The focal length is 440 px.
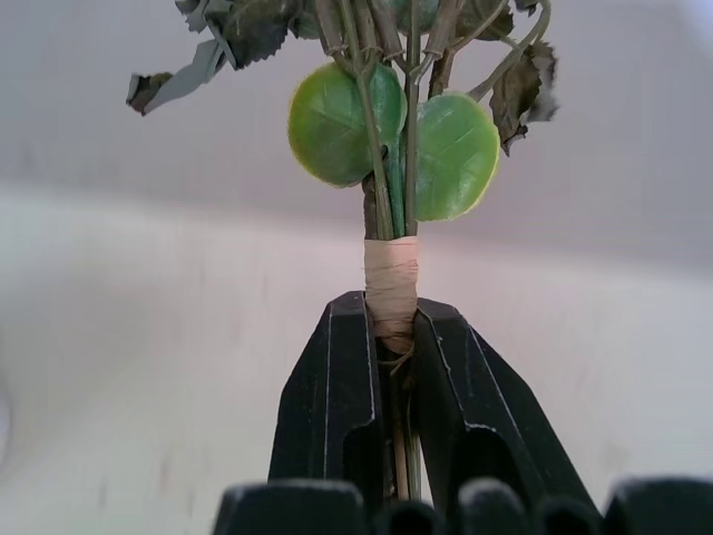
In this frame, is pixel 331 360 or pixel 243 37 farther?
pixel 243 37

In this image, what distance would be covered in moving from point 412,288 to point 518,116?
0.192 feet

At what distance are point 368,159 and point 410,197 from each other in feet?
0.039

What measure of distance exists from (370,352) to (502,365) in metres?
0.021

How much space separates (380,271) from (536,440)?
4.1cm

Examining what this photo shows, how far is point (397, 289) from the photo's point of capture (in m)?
0.087

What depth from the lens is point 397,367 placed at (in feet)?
0.275

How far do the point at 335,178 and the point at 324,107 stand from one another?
15 millimetres

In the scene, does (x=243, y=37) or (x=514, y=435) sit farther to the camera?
(x=243, y=37)

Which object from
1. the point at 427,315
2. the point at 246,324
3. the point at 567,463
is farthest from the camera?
the point at 246,324

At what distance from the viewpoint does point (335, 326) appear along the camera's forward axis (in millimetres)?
79

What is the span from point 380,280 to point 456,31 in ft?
0.192

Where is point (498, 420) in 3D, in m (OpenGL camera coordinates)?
(0.021, -0.022, -0.062)

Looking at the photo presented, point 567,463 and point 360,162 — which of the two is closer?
point 567,463

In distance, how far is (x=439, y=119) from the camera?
0.310 feet

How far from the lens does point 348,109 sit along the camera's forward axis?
0.298ft

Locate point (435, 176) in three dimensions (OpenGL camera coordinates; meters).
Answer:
(0.018, 0.019, -0.094)

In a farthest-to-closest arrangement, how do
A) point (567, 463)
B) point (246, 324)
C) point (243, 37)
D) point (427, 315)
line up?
point (246, 324) → point (243, 37) → point (427, 315) → point (567, 463)

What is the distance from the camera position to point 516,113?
11.4 centimetres

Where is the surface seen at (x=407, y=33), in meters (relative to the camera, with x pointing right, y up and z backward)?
(0.012, 0.048, -0.092)

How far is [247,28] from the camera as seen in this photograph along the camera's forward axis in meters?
0.102

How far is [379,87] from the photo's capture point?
90 millimetres

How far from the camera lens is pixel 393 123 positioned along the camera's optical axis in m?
0.091
